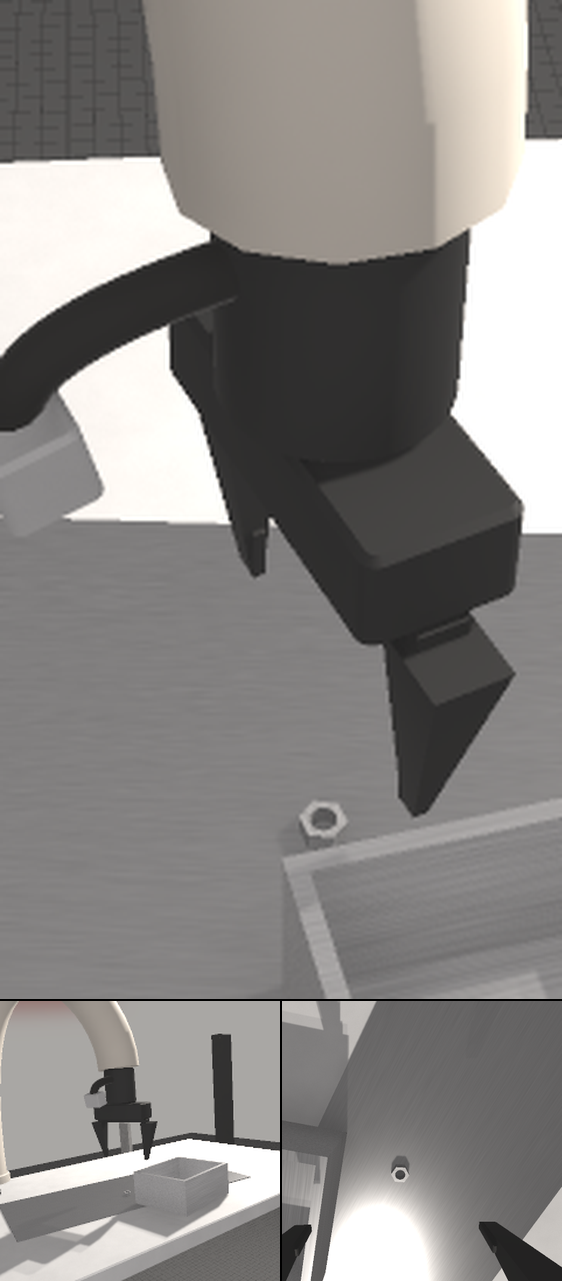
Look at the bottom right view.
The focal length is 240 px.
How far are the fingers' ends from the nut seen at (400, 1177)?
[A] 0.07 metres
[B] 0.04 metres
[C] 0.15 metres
[A]
